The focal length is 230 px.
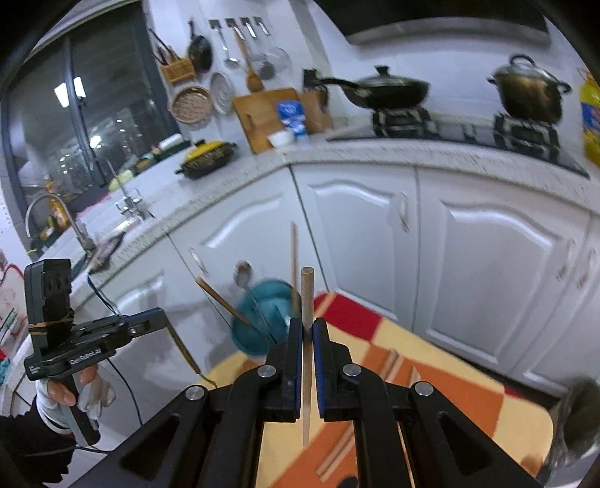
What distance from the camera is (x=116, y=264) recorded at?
454 millimetres

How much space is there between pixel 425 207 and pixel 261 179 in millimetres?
498

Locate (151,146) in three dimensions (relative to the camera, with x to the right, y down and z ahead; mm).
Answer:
(-803, -640, 912)

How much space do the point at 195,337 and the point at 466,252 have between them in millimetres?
854

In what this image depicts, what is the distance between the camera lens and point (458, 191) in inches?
15.86

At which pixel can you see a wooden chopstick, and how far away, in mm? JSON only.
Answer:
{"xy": [306, 297], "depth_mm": 116}

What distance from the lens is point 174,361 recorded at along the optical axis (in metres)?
0.666

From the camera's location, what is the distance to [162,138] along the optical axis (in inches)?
37.27

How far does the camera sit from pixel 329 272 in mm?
1023

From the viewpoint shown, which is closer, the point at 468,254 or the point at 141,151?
the point at 468,254

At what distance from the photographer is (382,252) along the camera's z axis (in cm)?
70.4

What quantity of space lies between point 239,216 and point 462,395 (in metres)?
0.720

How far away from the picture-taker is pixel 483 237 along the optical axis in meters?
0.410

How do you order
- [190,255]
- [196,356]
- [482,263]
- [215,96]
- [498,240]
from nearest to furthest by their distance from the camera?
[498,240]
[482,263]
[190,255]
[196,356]
[215,96]

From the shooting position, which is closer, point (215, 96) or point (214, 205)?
point (214, 205)

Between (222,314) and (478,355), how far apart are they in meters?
0.917

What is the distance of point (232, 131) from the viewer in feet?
3.114

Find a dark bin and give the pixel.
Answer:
[579, 413]

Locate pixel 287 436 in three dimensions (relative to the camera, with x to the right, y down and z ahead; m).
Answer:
(-0.022, 0.260, 0.286)
